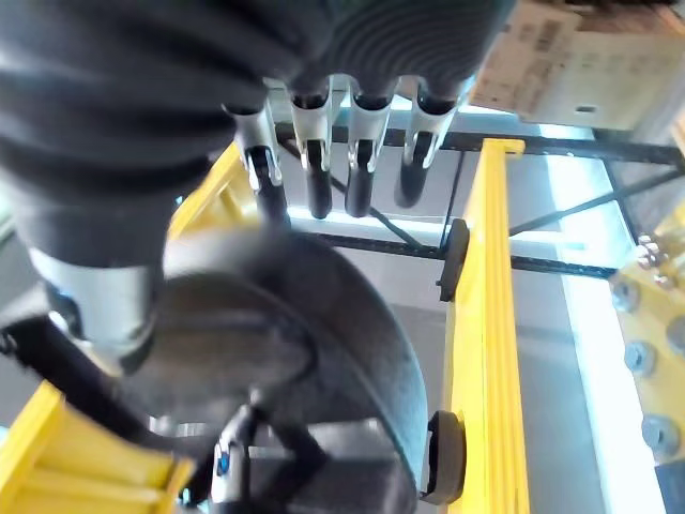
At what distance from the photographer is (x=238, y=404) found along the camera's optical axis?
0.281m

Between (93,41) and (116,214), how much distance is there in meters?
0.031

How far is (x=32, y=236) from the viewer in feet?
0.226

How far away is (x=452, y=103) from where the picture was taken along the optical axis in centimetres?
11.7

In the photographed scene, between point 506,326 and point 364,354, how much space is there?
0.438 metres

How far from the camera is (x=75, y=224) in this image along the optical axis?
0.065 metres

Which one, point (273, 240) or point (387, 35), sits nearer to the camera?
point (387, 35)

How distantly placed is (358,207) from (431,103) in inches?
3.73

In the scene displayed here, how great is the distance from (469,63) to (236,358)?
0.218 meters

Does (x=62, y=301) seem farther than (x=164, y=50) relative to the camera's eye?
Yes

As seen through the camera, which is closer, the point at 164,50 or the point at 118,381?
the point at 164,50

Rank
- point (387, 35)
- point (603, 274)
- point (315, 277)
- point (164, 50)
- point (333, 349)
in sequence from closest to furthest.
point (164, 50), point (387, 35), point (315, 277), point (333, 349), point (603, 274)

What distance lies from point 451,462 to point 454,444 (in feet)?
0.080

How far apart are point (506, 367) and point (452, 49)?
52.1cm

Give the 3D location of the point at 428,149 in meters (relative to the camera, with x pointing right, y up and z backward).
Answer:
(0.048, 0.057, -0.159)

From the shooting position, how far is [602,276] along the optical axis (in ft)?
3.655

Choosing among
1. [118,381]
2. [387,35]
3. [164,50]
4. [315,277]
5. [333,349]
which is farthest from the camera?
[118,381]

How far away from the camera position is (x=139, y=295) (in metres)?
0.089

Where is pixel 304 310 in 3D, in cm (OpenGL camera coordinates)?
(-1.0, -1.7, -15.2)

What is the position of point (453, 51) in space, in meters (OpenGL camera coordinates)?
(0.028, 0.049, -0.076)

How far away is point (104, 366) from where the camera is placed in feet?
0.366

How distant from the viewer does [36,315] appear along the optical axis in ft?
0.687

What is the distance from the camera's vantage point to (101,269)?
0.253ft
